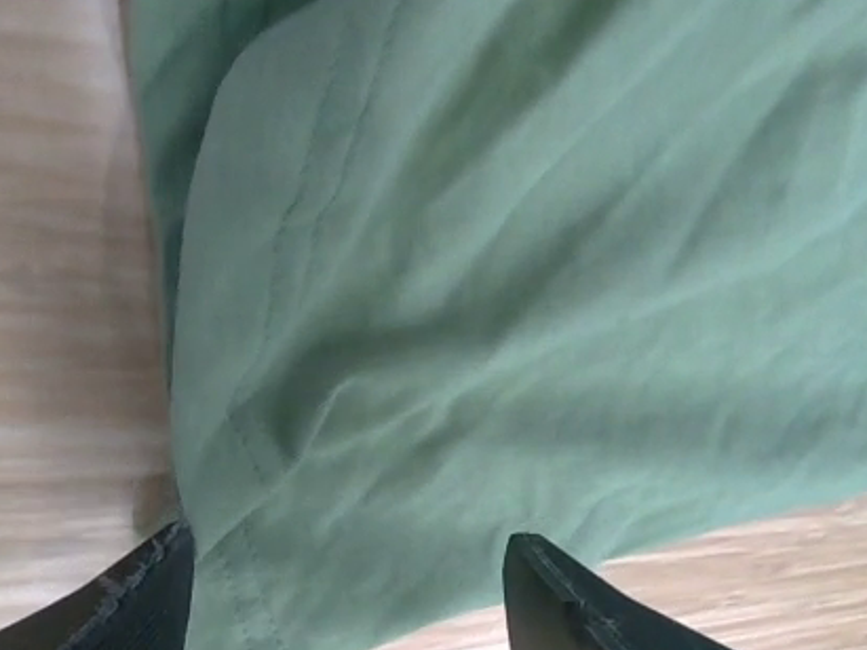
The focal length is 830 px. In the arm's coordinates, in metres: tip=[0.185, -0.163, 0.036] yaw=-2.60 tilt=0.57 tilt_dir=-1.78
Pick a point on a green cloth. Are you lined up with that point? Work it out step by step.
Green cloth: pixel (614, 245)
Spot straight below the gripper: (305, 484)
Offset right in the image ≈ 0.069 m
Offset up in the image ≈ 0.043 m
Image right, in the arm's axes = (cos(yaw), sin(yaw)) = (cos(-2.60), sin(-2.60)) = (-0.857, -0.516)
Image up, in the arm's axes = (-sin(yaw), cos(yaw)) = (0.516, -0.857)
Move = offset right × image right + offset up × image up = 0.069 × (-0.857, -0.516) + 0.043 × (0.516, -0.857) = (-0.037, -0.072) m
Goal = tip + move = (0.185, -0.163) + (-0.037, -0.072) = (0.148, -0.235) m
Length of the move = √((-0.037)² + (-0.072)²) = 0.081 m
Lined up (within 0.02 m)? 0.081 ≥ 0.02, so no
